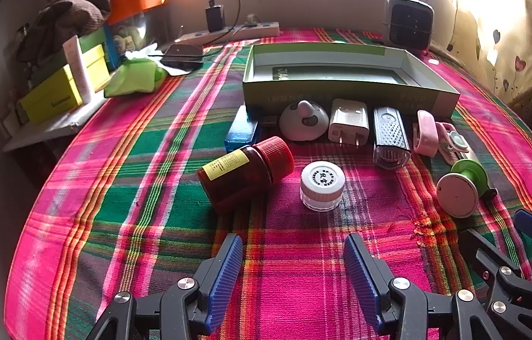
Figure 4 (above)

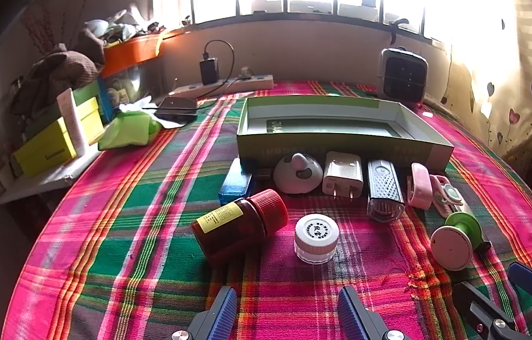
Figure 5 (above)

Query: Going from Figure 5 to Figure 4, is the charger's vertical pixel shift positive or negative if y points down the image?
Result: negative
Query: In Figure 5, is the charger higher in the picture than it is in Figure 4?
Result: no
